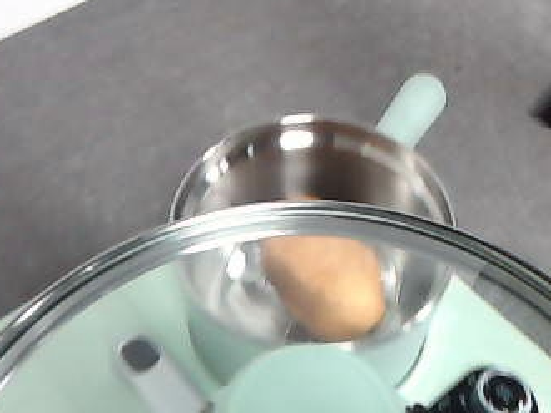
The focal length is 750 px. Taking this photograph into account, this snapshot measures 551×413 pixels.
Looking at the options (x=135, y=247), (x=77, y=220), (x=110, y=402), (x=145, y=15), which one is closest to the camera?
(x=135, y=247)

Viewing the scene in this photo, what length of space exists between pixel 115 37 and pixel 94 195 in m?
0.18

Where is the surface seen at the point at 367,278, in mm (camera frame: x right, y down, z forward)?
(47, 37, 386)

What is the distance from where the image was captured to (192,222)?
0.607 ft

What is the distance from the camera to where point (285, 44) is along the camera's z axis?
710 millimetres

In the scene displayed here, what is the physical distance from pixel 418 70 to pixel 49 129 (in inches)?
12.83

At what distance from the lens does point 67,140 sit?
2.081ft

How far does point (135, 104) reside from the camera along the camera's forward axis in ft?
2.17

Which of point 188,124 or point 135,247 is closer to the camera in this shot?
point 135,247

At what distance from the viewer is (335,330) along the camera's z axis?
38.4 cm

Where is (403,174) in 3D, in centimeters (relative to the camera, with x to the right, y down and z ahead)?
(7.3, -1.9, 42.9)

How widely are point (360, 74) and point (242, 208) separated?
52.0 cm

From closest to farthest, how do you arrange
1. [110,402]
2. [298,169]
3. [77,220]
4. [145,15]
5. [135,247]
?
[135,247] < [110,402] < [298,169] < [77,220] < [145,15]

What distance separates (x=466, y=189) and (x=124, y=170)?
27.7 cm

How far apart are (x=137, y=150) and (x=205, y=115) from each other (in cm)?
6.7

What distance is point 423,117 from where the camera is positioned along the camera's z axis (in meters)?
0.49

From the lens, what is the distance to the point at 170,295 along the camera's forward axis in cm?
44.7

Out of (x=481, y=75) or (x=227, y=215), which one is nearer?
(x=227, y=215)

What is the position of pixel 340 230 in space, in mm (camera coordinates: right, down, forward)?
(16, 6, 190)

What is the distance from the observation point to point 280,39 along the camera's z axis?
713 millimetres

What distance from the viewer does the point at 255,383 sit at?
0.11 metres

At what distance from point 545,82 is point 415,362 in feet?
1.14

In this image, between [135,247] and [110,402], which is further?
[110,402]
